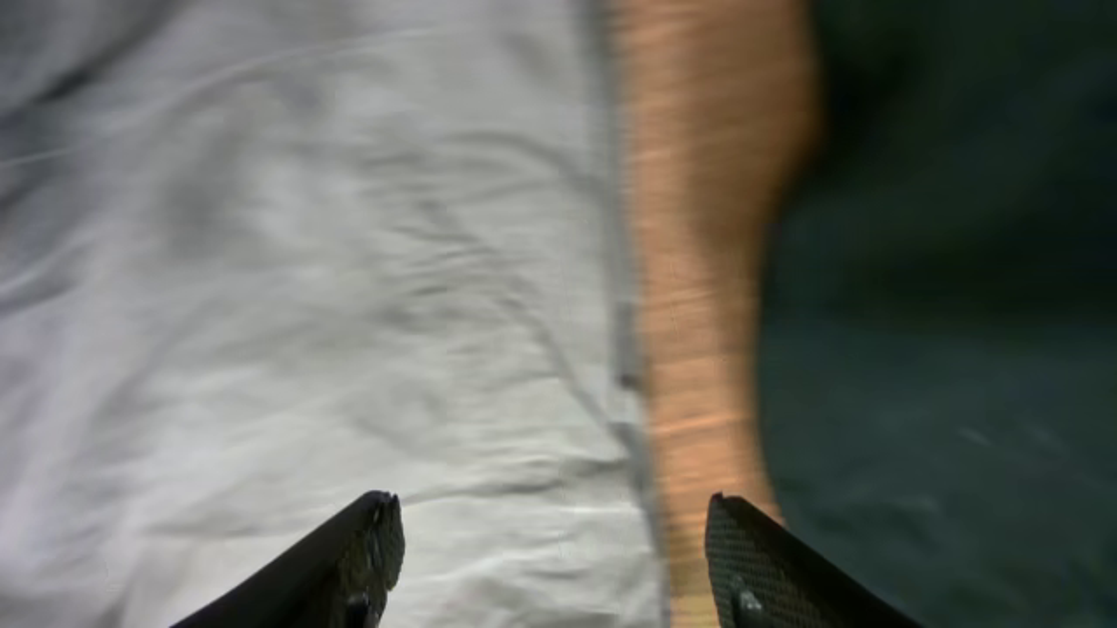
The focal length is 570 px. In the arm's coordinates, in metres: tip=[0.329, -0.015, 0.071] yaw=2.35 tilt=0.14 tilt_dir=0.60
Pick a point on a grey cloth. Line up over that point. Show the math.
Grey cloth: pixel (316, 279)
Where the gripper would land: (562, 280)
Gap right in the picture ≈ -0.072 m
Gap up in the picture ≈ -0.002 m
Picture right, in the arm's axes = (cos(yaw), sin(yaw)) = (cos(2.35), sin(2.35)) = (-0.703, 0.711)
Picture up, in the arm's axes = (-sin(yaw), cos(yaw)) = (-0.711, -0.703)
Move = gap right * picture right + gap up * picture up = -0.072 * (-0.703, 0.711) + (-0.002) * (-0.711, -0.703) = (0.052, -0.050) m
New position = tip + move = (0.329, -0.015) + (0.052, -0.050) = (0.381, -0.065) m
Distance to move = sqrt(0.052^2 + (-0.050)^2) = 0.072 m
Already lined up (within 0.02 m)? 0.072 >= 0.02, so no
